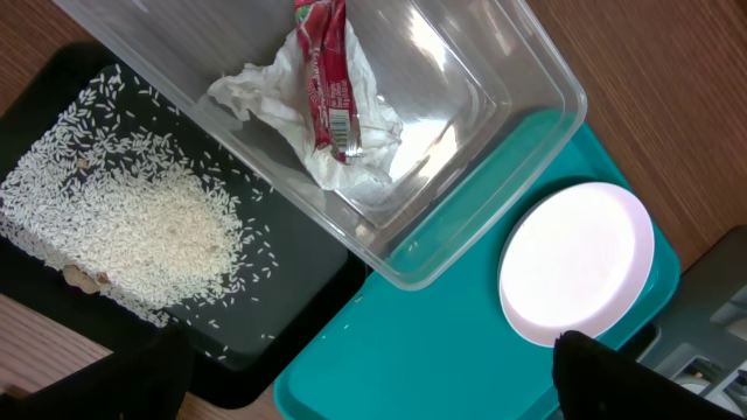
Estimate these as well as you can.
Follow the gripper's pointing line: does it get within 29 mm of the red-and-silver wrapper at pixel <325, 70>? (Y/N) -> N
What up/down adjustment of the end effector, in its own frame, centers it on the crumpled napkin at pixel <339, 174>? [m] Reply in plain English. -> In the tool frame, the vertical correction needed to align with the crumpled napkin at pixel <339, 174> is 0.032 m down.
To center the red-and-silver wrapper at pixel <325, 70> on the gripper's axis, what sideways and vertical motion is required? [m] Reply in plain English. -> In gripper coordinates, pointing the fingers straight at the red-and-silver wrapper at pixel <325, 70> calls for a shift of 0.036 m to the left and 0.044 m up.
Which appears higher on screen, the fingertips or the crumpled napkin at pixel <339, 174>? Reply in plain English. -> The crumpled napkin at pixel <339, 174> is higher in the frame.
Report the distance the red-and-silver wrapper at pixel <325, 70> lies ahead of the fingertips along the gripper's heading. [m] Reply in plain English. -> The axial distance from the jaws to the red-and-silver wrapper at pixel <325, 70> is 0.215 m.
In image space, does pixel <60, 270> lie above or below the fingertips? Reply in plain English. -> In the camera image, pixel <60, 270> is above the fingertips.
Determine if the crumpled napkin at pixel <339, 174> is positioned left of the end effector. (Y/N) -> Y
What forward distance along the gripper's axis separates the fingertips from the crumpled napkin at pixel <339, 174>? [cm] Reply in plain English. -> The gripper's remaining advance to be level with the crumpled napkin at pixel <339, 174> is 20.8 cm.
